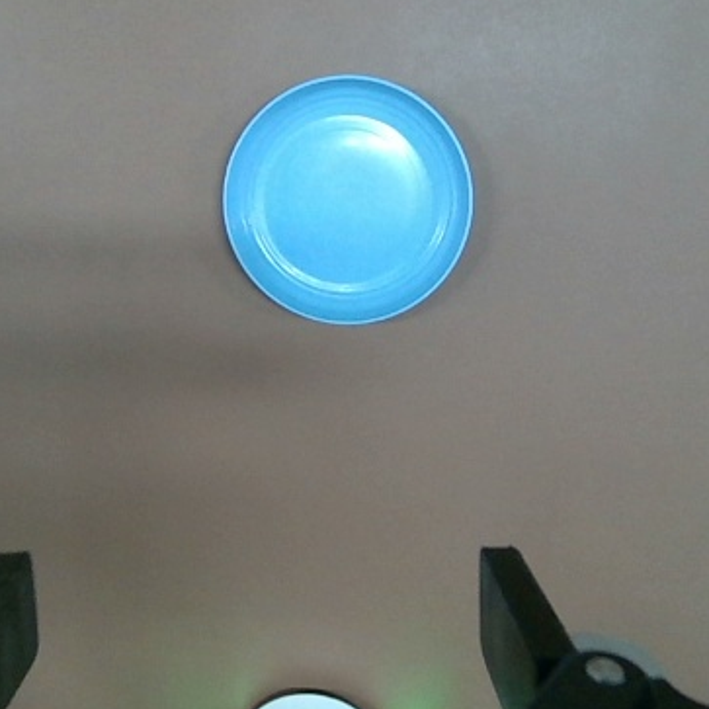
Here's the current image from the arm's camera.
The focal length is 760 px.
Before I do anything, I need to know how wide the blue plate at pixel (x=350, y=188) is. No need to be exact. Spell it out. One hundred ninety-six millimetres.
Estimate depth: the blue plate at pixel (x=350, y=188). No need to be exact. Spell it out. Six hundred twelve millimetres.
